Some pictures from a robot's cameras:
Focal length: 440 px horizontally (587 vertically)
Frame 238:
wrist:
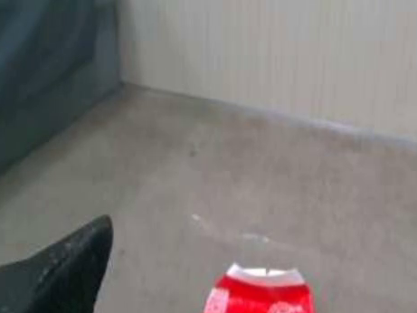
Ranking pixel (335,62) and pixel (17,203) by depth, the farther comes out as pixel (335,62).
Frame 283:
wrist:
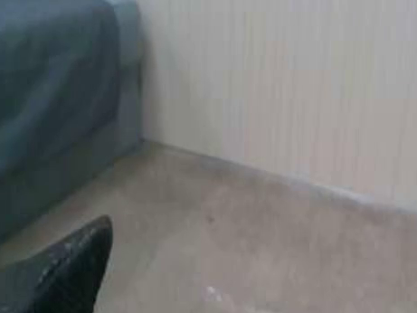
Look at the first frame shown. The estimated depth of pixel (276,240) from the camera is seventy-five centimetres.
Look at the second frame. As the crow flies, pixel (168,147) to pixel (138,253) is forty-three centimetres.
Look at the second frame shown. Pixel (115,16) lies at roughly one hundred eight centimetres from the camera.
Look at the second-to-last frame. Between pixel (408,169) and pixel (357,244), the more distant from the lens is pixel (408,169).
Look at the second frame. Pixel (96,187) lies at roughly one hundred eight centimetres from the camera.
